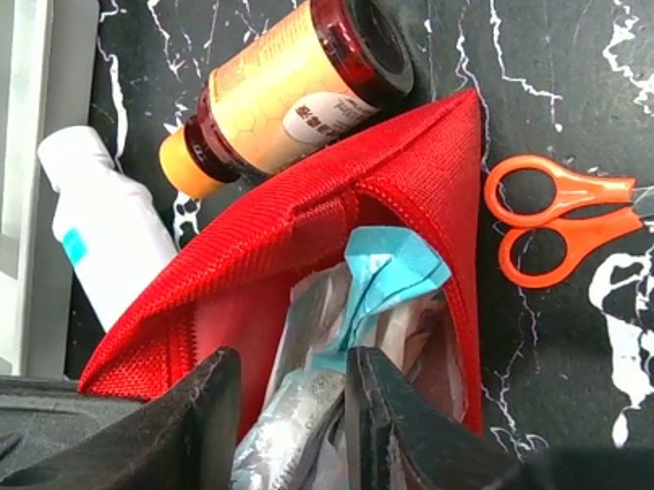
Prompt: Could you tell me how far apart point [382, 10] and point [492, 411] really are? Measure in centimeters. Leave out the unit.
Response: 15

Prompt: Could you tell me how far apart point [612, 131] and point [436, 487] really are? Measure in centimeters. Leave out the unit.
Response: 17

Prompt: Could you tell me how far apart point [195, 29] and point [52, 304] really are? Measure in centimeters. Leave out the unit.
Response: 16

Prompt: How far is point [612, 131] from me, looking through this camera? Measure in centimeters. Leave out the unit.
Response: 20

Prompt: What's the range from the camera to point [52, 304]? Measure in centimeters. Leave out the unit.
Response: 34

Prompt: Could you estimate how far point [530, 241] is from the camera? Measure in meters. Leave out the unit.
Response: 0.22

